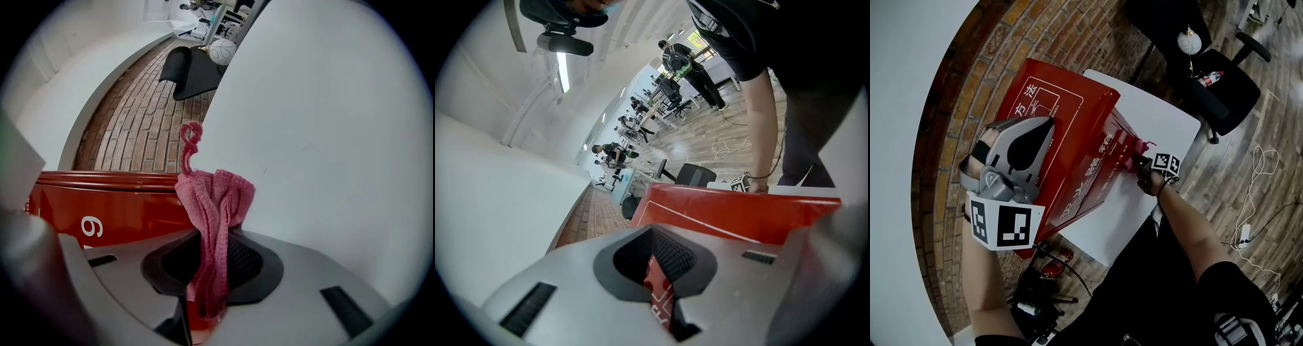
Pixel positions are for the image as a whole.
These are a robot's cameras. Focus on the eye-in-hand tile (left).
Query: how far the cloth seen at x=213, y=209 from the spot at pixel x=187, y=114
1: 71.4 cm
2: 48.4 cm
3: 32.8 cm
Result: 1: 71.4 cm
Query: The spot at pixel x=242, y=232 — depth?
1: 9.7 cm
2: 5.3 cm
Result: 1: 9.7 cm
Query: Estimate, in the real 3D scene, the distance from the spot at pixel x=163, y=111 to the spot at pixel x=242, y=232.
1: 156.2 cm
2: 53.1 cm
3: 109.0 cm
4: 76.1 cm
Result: 4: 76.1 cm
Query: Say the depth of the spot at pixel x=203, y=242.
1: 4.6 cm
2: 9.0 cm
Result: 2: 9.0 cm
